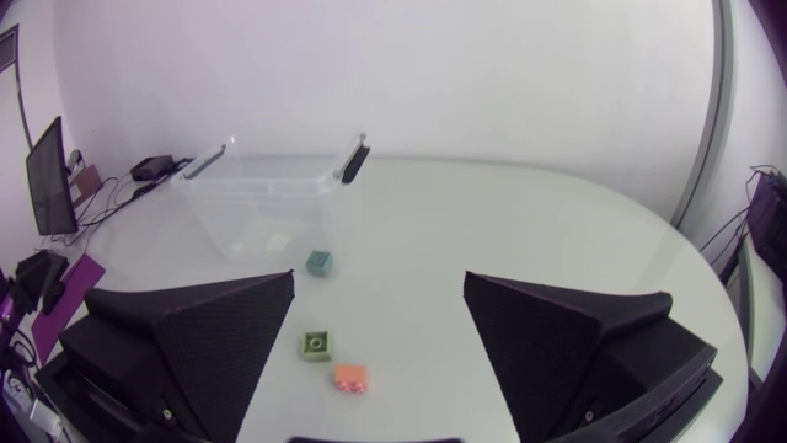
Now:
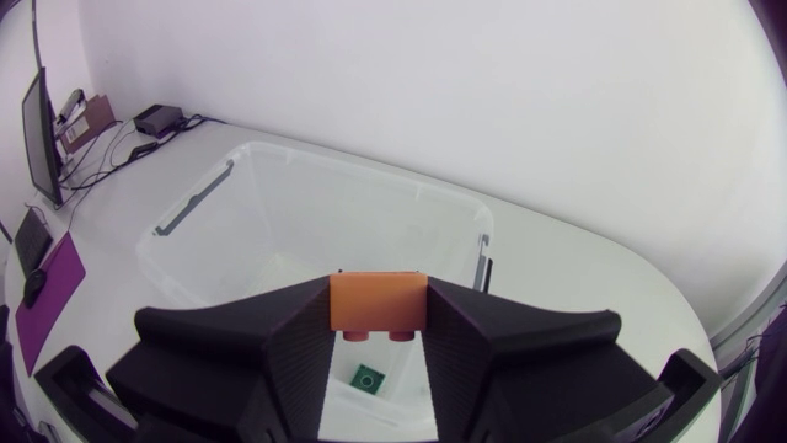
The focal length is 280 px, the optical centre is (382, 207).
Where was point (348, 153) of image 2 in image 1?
[304, 158]
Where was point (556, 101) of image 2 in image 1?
[431, 74]
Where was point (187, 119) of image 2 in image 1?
[177, 163]
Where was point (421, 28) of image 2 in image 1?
[332, 55]
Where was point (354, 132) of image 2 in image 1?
[305, 140]
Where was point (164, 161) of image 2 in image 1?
[164, 192]
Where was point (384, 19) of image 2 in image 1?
[308, 55]
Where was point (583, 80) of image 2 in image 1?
[444, 53]
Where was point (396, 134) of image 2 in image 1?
[333, 133]
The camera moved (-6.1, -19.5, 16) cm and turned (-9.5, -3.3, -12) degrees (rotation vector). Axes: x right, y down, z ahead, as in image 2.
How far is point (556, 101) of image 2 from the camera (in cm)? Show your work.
Same point in image 1: (431, 74)
Lens distortion: too large to triangulate
Depth by eye ≈ 35.8 cm
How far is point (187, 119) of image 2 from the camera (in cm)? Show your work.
Same point in image 1: (177, 163)
Lens distortion: too large to triangulate
Depth by eye ≈ 70.7 cm
